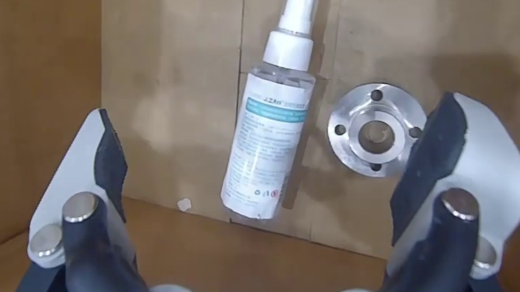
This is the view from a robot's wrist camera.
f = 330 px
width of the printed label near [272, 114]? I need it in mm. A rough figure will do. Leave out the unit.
35

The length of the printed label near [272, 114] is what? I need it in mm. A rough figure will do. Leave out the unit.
80

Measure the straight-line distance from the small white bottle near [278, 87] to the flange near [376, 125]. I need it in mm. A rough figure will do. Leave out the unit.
56

